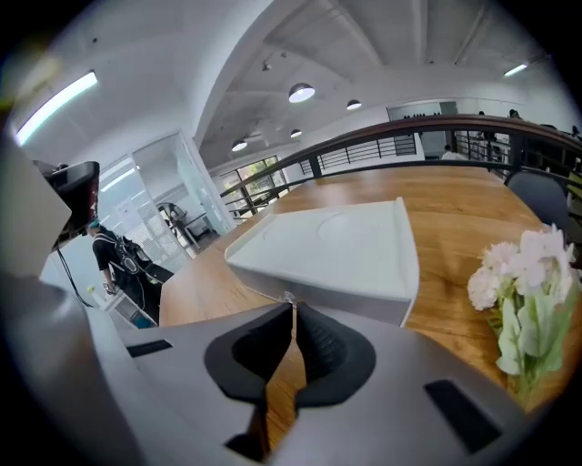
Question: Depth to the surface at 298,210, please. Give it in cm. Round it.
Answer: Somewhere near 52cm.

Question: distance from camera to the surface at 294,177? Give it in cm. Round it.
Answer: 700cm or so.

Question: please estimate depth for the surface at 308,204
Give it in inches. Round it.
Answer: The depth is 21in.

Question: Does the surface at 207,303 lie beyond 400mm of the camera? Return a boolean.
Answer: false

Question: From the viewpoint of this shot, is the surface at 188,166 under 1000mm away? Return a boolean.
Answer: false

